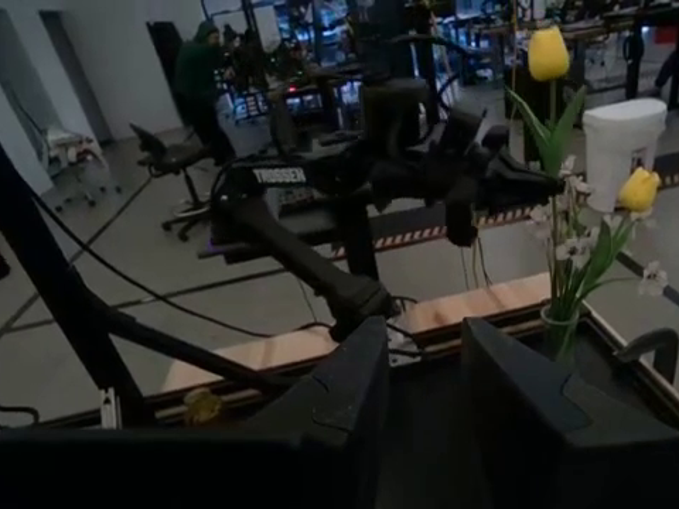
From the camera, how far is the surface at 422,252 in m? Digits only.
Answer:
2.76
Tell me the distance from the viewpoint to the surface at 437,126. In m, please. Digits only.
Answer:
0.49
In this picture, how far from the camera is the surface at 384,218 in m? Digits only.
Answer:
3.27
